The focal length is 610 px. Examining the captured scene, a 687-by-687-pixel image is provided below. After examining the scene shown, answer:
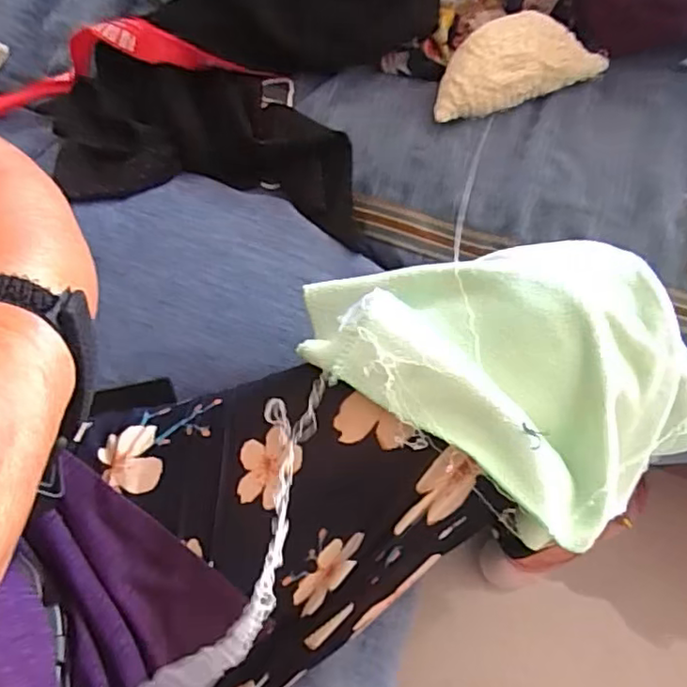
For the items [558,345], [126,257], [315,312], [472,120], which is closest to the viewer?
[558,345]

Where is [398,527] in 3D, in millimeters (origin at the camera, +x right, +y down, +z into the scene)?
(28, 97, 309)

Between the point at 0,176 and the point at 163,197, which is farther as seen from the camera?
the point at 163,197

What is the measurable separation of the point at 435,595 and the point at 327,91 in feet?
2.679

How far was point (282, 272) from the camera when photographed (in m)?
0.443

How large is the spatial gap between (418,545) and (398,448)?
2.30 inches

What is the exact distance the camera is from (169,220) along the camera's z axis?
0.450m

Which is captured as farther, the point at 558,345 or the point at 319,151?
the point at 319,151

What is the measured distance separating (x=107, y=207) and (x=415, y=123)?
0.239 metres

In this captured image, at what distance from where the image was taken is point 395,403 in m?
0.300

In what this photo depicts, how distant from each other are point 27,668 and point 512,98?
1.558ft

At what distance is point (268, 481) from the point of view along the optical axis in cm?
31.5

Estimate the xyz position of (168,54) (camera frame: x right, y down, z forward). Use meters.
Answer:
(-0.123, -0.202, 0.458)

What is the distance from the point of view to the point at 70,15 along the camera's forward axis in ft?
1.757

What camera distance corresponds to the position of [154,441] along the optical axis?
33.7 centimetres

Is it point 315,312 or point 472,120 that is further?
point 472,120

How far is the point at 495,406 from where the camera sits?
0.949 ft

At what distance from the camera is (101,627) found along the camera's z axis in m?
0.281

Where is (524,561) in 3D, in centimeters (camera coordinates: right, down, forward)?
(19.5, 23.5, 62.7)

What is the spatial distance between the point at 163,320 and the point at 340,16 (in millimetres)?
272

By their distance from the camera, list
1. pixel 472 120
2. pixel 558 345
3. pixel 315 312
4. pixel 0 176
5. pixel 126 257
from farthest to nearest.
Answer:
pixel 472 120
pixel 126 257
pixel 315 312
pixel 558 345
pixel 0 176

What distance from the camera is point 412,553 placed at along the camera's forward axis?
323 millimetres

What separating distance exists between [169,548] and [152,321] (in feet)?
0.563
